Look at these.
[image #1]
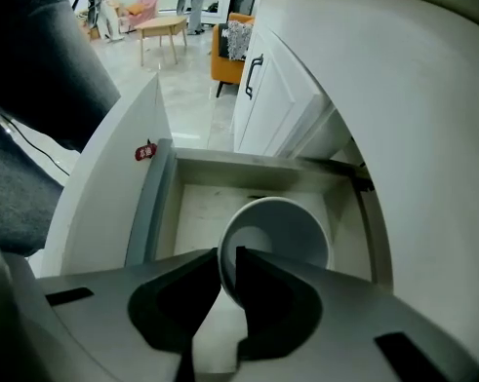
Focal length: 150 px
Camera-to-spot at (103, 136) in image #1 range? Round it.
About 5 cm

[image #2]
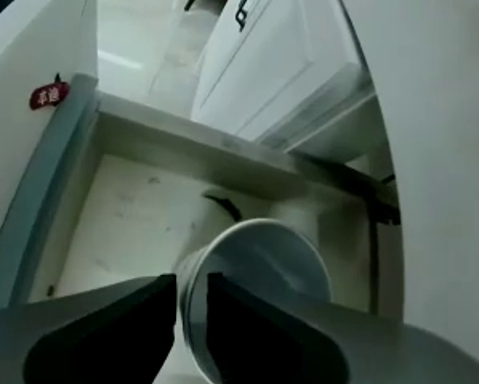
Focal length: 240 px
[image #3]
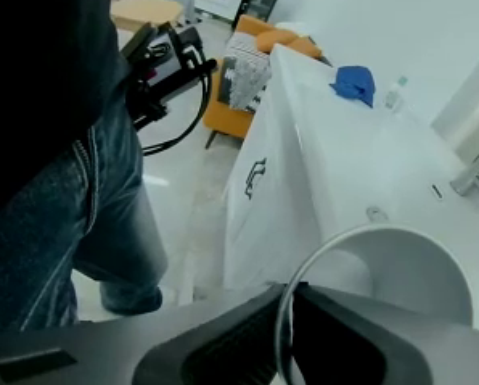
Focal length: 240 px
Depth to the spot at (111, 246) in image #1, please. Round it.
About 6 cm

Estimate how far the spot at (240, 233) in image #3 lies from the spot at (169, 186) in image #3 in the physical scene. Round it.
About 60 cm

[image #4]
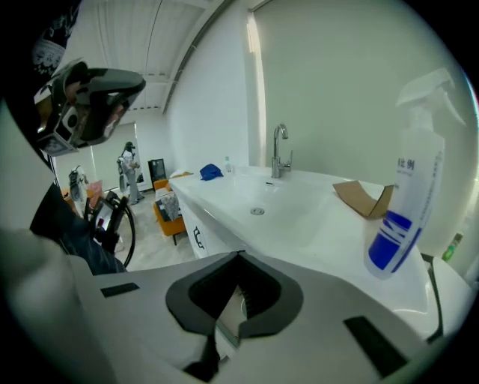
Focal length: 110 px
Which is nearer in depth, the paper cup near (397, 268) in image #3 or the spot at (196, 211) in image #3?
The paper cup near (397, 268) in image #3

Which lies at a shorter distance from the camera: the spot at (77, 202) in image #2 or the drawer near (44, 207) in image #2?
The drawer near (44, 207) in image #2

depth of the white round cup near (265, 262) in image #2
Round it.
About 14 cm

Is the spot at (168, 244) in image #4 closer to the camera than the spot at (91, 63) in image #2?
No

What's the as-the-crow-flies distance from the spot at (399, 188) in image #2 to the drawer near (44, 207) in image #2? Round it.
About 14 cm

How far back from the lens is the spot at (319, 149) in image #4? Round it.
About 55 cm

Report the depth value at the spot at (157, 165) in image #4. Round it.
About 289 cm

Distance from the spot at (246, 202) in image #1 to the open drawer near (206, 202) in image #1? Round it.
About 5 cm

